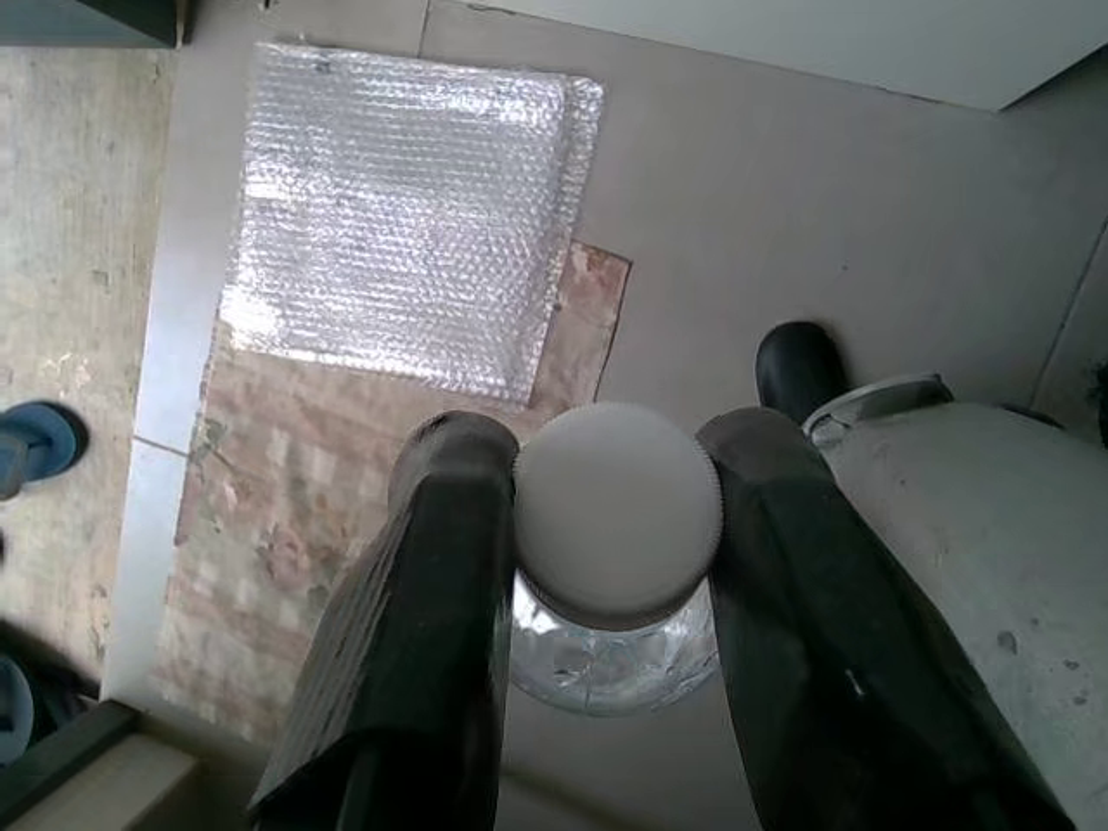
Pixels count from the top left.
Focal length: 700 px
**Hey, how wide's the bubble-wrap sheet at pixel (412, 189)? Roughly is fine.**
32 cm

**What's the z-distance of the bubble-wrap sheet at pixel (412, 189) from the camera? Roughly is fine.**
63 cm

